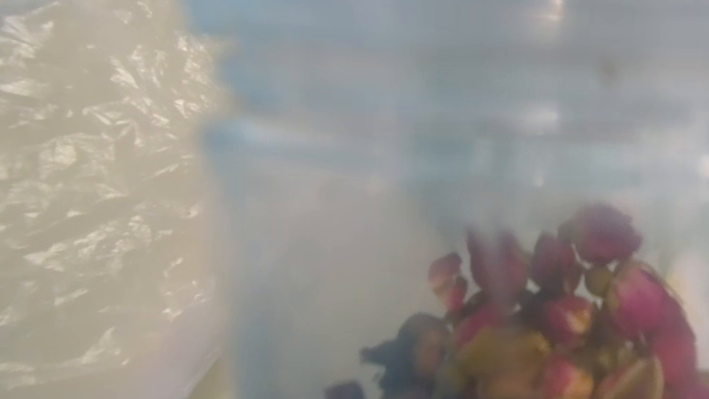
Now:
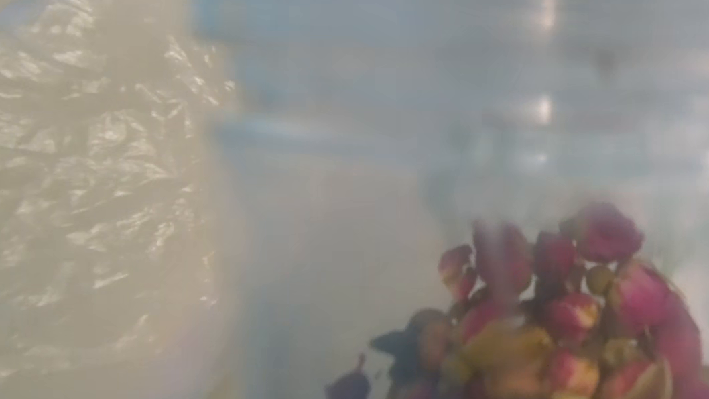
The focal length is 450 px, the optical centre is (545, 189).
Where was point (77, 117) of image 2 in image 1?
[26, 144]
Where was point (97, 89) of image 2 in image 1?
[44, 115]
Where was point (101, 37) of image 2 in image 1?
[45, 66]
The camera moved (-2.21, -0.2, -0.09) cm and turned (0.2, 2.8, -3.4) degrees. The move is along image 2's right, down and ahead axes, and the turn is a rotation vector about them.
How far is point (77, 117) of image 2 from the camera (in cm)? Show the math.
In image 1: (26, 144)
Lens distortion: small
With the camera's turn undone = (26, 144) rotated by (-0.2, -2.8, 3.4) degrees = (-24, 110)
Disparity in x = -24 - 77 = -101 px
Pixels from centre = -24 - 545 = -569 px
Depth = (focal length * move right - pixels from centre * move ahead) / disparity = (450 * (-2.21) - (-569) * (-0.09)) / (-101) = (-994.5 - 51.21) / (-101) = -1045.71 / (-101) = 10.4 cm
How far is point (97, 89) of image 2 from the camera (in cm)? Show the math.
In image 1: (44, 115)
Lens distortion: small
With the camera's turn undone = (44, 115) rotated by (-0.2, -2.8, 3.4) degrees = (-2, 80)
Disparity in x = -2 - 97 = -99 px
Pixels from centre = -2 - 545 = -547 px
Depth = (focal length * move right - pixels from centre * move ahead) / disparity = (450 * (-2.21) - (-547) * (-0.09)) / (-99) = (-994.5 - 49.23) / (-99) = -1043.73 / (-99) = 10.5 cm
